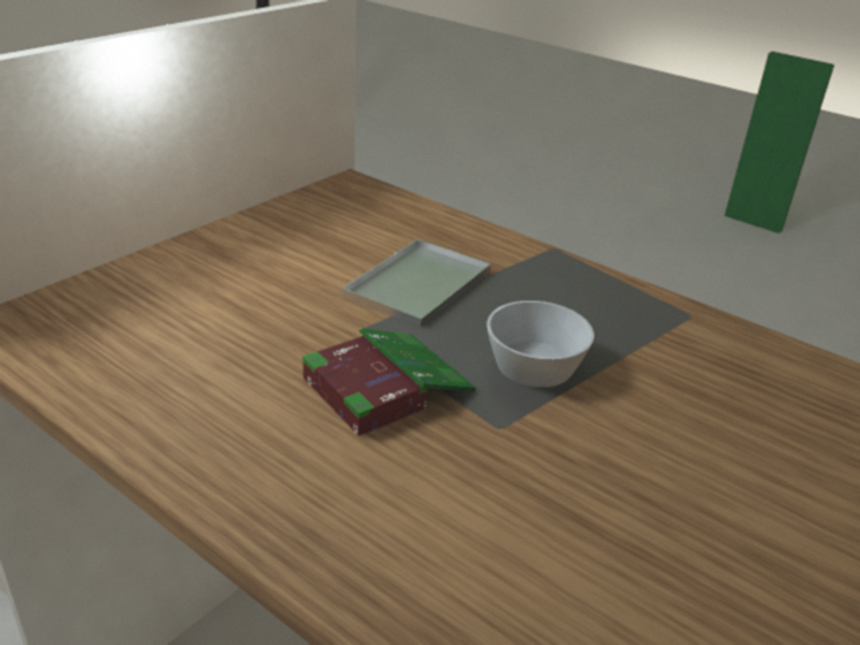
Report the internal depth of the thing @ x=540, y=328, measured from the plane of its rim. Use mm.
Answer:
50 mm
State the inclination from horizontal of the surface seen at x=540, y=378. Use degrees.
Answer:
70 degrees
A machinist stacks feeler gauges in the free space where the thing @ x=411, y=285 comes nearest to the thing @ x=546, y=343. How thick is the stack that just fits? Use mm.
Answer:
102 mm
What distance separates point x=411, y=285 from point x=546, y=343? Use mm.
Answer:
222 mm
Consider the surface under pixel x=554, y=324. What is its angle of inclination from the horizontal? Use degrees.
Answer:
72 degrees
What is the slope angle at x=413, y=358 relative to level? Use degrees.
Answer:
25 degrees
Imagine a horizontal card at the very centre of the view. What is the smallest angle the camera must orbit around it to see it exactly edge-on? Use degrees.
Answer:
33 degrees
